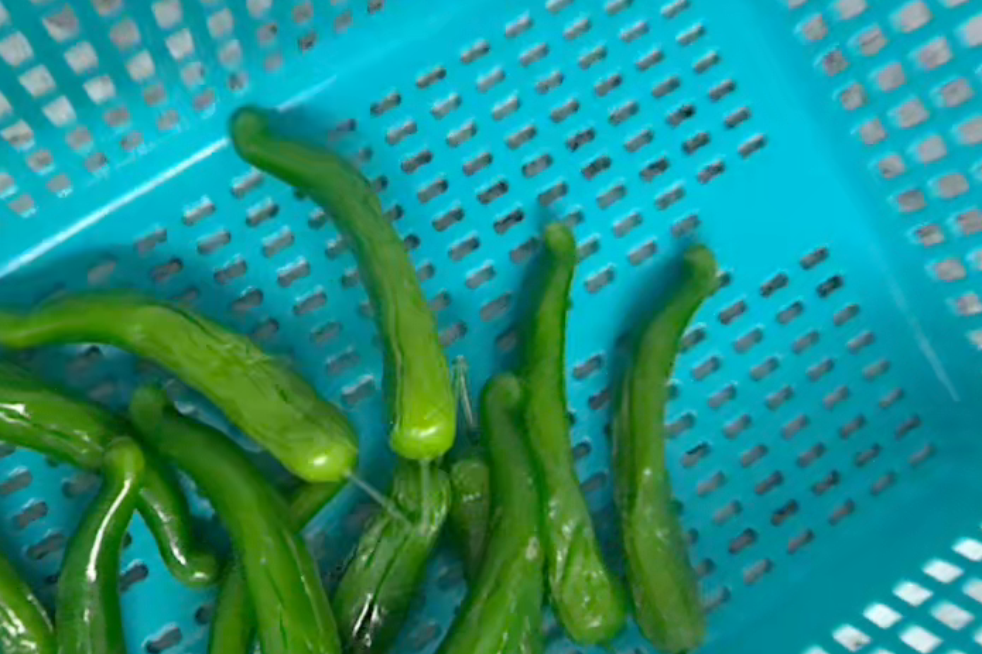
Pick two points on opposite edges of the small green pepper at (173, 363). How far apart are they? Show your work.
Physical span ≈ 8.7 cm
Opposite edges: (42, 305), (356, 444)
Apparent span = √((356 − 42)² + (444 − 305)²) = 343 px
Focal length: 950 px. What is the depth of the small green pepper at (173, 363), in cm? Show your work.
Distance = focal length × physical span / apparent span = 950 × 8.7 / 343 = 24.1 cm
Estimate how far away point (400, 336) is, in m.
0.24
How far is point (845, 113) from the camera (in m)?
0.27
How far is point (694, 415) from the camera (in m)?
0.27
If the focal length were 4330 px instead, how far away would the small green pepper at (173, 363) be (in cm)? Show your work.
Distance = focal length × physical span / apparent span = 4330 × 8.7 / 343 = 109.8 cm
